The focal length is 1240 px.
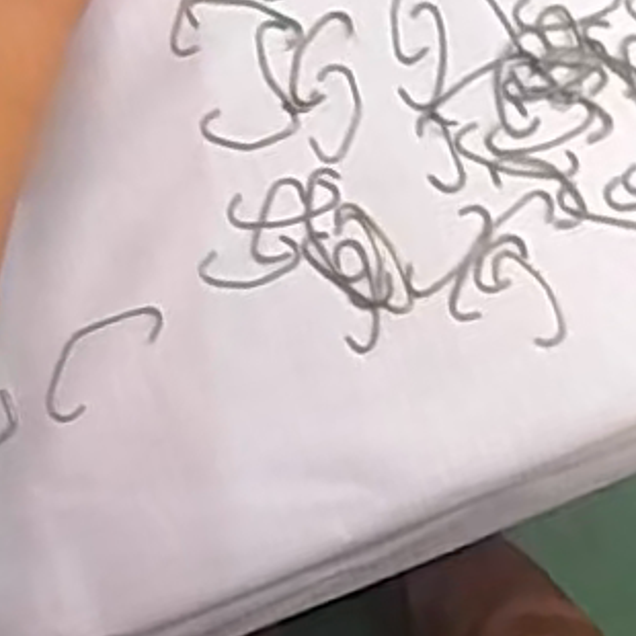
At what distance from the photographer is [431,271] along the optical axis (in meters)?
0.397

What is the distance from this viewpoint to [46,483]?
0.388 meters

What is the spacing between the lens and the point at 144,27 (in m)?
0.408

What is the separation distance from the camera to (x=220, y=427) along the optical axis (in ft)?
1.277

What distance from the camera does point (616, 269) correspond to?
40.0 centimetres

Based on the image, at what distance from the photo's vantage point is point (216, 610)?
1.313 feet

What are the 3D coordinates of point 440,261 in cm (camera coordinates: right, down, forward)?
(3.9, -1.8, 39.8)

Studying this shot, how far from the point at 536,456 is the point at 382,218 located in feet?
0.291

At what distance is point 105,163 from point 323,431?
11.2cm

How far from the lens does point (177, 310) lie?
0.396 meters

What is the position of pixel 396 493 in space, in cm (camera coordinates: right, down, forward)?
(2.4, 5.3, 38.8)

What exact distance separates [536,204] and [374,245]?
55mm

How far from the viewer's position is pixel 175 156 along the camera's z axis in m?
0.403

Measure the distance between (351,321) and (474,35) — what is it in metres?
0.105

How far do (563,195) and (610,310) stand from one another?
0.040 meters

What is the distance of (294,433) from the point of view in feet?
1.279

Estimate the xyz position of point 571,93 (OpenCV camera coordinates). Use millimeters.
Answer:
(84, -74, 405)

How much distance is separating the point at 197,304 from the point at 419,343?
71 millimetres
